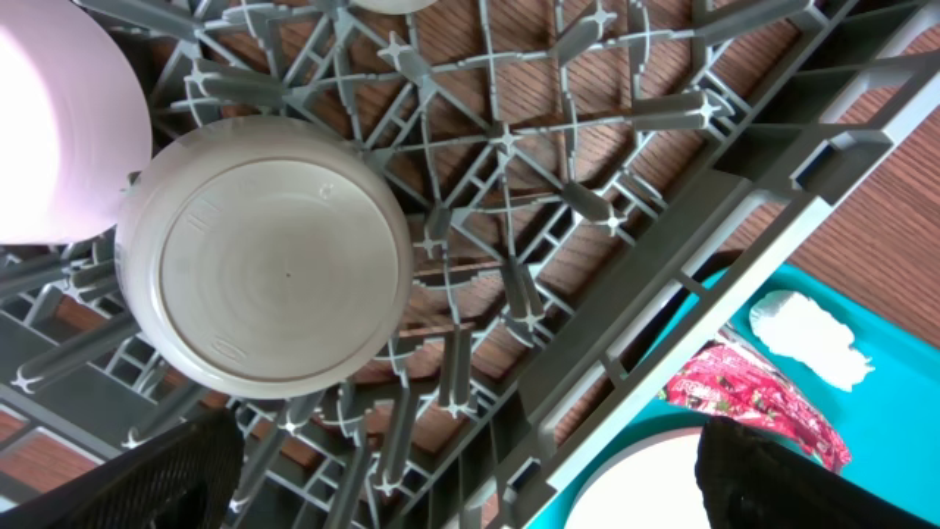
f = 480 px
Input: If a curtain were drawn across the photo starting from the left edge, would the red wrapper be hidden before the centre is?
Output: no
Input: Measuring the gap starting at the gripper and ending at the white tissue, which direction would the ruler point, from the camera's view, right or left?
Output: right
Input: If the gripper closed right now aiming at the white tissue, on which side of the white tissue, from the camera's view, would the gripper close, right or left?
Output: left
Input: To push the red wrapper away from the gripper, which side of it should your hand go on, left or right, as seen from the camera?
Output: left
